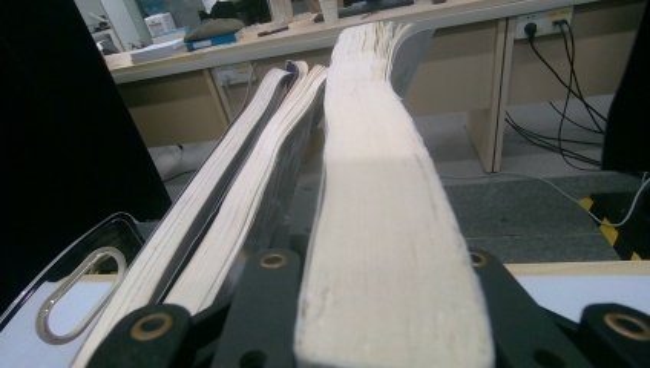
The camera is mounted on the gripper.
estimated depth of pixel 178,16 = 3390 mm.
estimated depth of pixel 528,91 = 1316 mm.
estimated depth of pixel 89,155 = 1244 mm.
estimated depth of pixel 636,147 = 1068 mm.
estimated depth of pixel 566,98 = 1289 mm.
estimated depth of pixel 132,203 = 1381 mm.
